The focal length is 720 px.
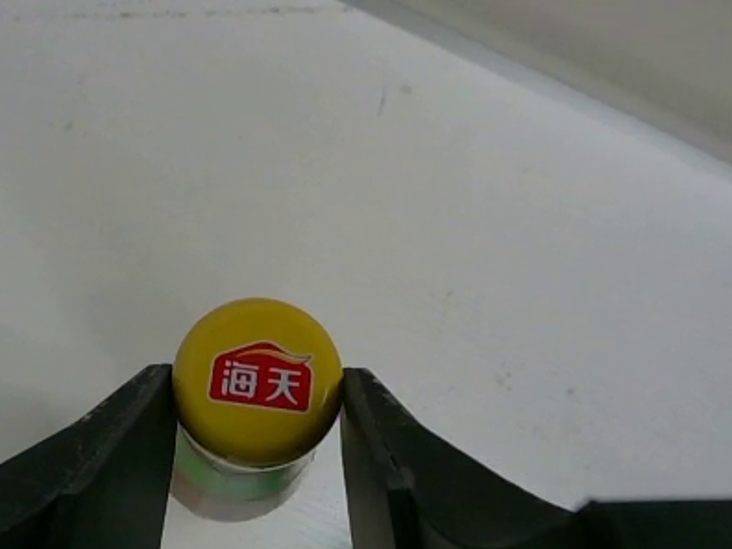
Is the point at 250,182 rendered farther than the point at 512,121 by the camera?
No

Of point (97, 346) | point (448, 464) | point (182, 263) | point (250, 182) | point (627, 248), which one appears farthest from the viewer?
point (627, 248)

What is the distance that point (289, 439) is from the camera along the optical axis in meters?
0.132

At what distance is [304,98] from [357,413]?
0.381m

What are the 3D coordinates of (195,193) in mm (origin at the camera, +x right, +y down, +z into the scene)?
(-102, -49, 424)

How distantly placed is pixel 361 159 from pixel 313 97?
0.053m

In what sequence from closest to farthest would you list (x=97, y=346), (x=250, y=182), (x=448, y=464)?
1. (x=448, y=464)
2. (x=97, y=346)
3. (x=250, y=182)

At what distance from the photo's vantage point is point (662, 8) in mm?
483

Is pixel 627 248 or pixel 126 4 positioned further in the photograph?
pixel 627 248

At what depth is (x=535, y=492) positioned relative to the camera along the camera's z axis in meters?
0.416

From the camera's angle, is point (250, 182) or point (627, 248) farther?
point (627, 248)

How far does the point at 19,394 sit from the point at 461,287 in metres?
0.262

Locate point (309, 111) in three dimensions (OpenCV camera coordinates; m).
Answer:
(-0.037, -0.105, 0.468)

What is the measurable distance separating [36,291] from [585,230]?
0.345 m

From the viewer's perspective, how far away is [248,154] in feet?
1.456

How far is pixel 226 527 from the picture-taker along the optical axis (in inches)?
14.18

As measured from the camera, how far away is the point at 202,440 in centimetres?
13.2

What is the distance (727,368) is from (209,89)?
0.375 meters

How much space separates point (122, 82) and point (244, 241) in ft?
0.423

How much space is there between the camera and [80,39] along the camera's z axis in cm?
44.0

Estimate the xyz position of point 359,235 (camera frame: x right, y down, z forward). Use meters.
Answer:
(-0.005, -0.024, 0.445)

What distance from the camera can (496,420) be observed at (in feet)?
1.396

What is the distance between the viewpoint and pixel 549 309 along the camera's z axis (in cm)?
46.3
